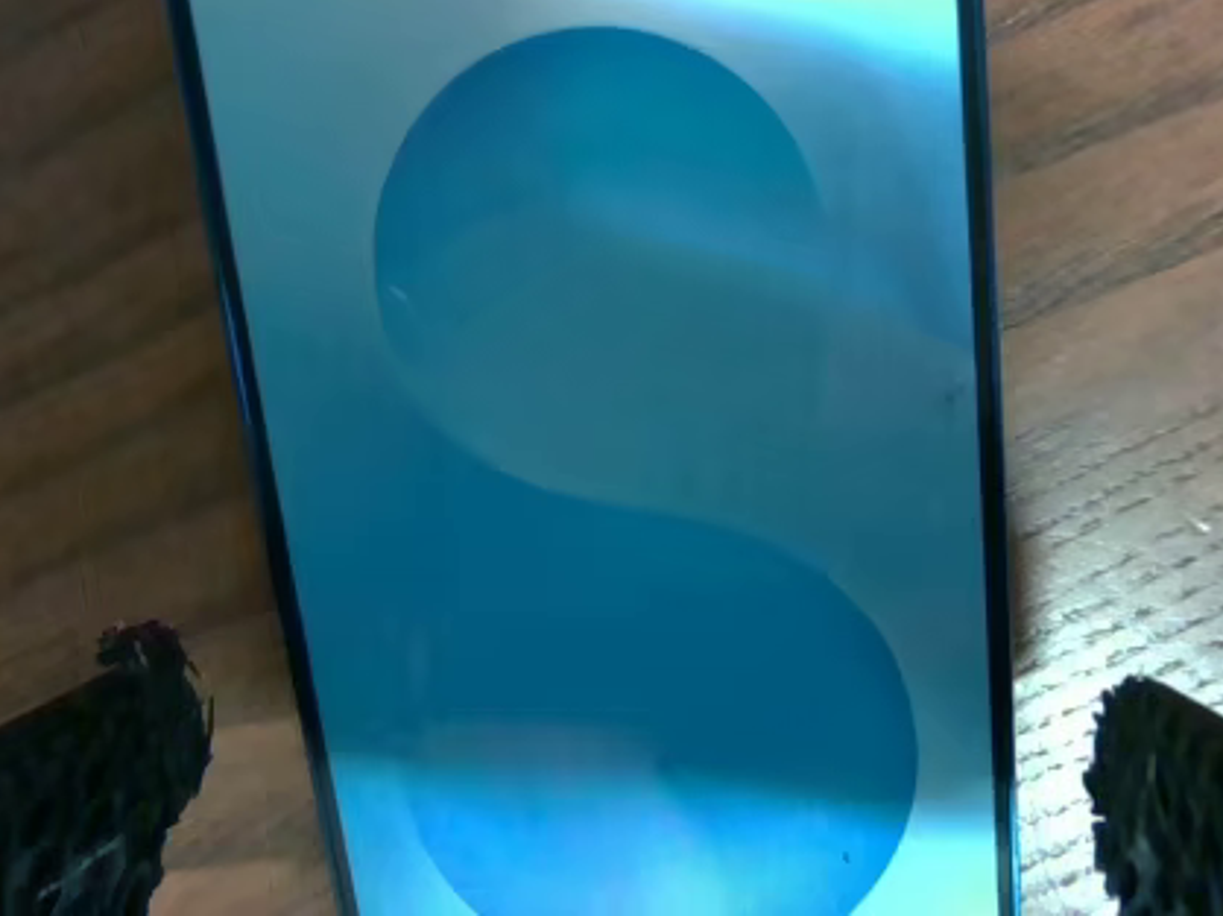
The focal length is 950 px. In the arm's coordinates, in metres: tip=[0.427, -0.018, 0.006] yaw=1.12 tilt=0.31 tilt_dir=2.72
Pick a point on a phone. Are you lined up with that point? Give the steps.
Phone: at (586, 86)
Going straight down, the gripper lands at: (639, 705)
Gap right in the picture: about -0.005 m
Gap up in the picture: about 0.062 m
Picture right, in the arm's axes = (cos(yaw), sin(yaw)) = (cos(1.12), sin(1.12)) = (0.436, 0.900)
Picture up, in the arm's axes = (-sin(yaw), cos(yaw)) = (-0.900, 0.436)
Move = gap right * picture right + gap up * picture up = -0.005 * (0.436, 0.900) + 0.062 * (-0.900, 0.436) = (-0.058, 0.023) m
New position = tip + move = (0.427, -0.018) + (-0.058, 0.023) = (0.369, 0.005) m
Distance to move = sqrt((-0.058)^2 + 0.023^2) = 0.062 m
Lined up (within 0.02 m)? 0.062 >= 0.02, so no
